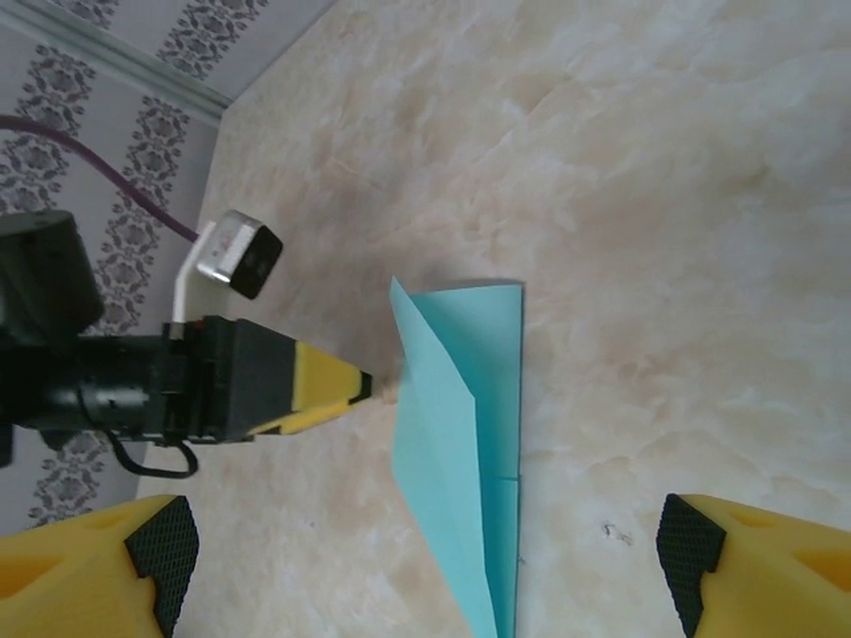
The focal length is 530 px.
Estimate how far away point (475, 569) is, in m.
0.25
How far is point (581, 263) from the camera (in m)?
0.26
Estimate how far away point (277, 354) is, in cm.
25.9
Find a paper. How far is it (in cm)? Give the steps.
Location: (456, 444)
Edge pixels: (456, 290), (456, 598)
Apparent span = 598 - 290 = 308 px
True span ~ 16.8 cm
Distance = focal length * true span / apparent span = 530 * 16.8 / 308 = 28.9 cm
